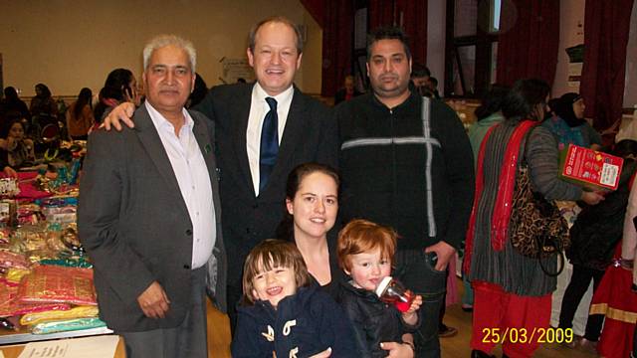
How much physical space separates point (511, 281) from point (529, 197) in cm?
47

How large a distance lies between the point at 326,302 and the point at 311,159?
0.59 metres

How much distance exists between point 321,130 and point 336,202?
0.35m

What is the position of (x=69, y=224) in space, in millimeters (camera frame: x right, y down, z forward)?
(-1369, 249, 3238)

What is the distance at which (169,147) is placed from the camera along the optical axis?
81.1 inches

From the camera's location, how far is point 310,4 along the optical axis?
12.1 metres

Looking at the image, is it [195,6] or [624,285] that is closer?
[624,285]

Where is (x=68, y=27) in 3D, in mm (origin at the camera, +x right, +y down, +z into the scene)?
(-5246, -3181, 12359)

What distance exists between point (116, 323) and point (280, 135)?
2.79 ft

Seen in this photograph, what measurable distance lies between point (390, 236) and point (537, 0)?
190 inches

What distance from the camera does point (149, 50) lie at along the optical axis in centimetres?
206

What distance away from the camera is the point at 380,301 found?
1894mm

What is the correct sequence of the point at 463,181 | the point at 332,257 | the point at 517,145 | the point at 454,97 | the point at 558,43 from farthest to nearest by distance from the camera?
the point at 454,97 > the point at 558,43 > the point at 517,145 > the point at 463,181 > the point at 332,257

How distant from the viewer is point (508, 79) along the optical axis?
6316mm

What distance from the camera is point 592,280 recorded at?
146 inches

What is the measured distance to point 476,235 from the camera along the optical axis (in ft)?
10.7

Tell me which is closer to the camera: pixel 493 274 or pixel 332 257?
pixel 332 257

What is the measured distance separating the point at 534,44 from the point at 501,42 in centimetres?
52

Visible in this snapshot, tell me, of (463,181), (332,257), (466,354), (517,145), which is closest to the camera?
(332,257)

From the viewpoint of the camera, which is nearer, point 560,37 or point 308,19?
point 560,37

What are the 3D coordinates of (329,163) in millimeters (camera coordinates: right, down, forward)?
(42, -57, 2178)

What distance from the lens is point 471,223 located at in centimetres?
332

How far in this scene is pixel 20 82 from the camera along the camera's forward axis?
12266mm
